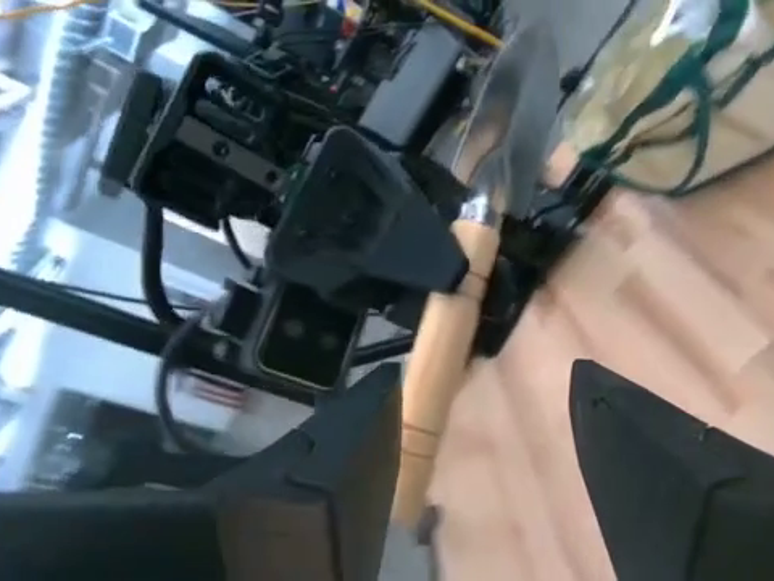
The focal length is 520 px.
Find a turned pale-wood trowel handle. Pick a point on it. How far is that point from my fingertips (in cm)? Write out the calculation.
Where the fingertips would meet: at (489, 382), depth ≈ 10.9 cm
Turned pale-wood trowel handle: at (434, 376), depth ≈ 15.1 cm
Ahead = object depth − fingertip depth = 15.1 − 10.9 = 4.2 cm
Right of the fingertips ≈ -1.2 cm
Down from the fingertips ≈ 0.6 cm
Total distance = √(ahead² + right² + down²) = √(4.2² + (-1.2)² + 0.6²) = 4.4 cm
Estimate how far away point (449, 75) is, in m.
1.06
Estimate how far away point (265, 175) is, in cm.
19.2
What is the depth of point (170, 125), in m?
0.17
